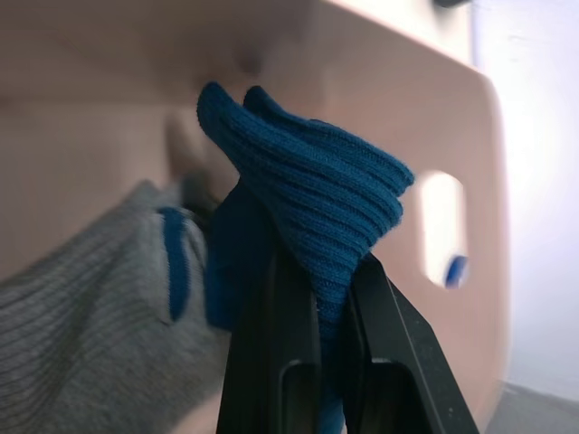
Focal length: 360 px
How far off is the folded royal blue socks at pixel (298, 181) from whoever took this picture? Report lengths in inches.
2.8 in
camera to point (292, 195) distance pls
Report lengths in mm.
70 mm
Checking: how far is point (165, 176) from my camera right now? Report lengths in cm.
15.4 cm
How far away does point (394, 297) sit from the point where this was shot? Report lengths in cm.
6.7 cm
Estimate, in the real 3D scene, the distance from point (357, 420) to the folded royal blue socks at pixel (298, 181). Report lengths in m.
0.045 m
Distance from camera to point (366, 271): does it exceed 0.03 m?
Yes
